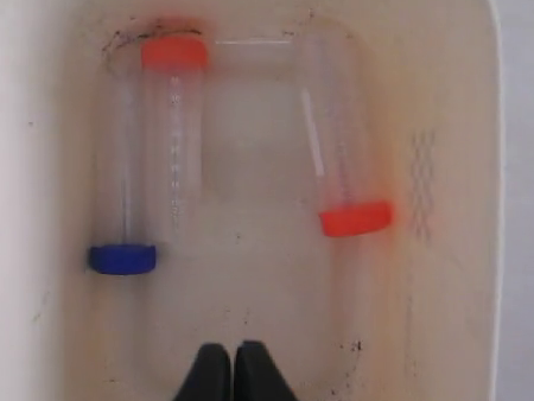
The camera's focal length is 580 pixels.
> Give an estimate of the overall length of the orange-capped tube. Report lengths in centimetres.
That's around 11.1 cm.
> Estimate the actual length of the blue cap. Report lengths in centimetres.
close to 3.8 cm
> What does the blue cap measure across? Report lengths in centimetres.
1.7 cm wide.
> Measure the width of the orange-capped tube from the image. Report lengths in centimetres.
Approximately 3.2 cm.
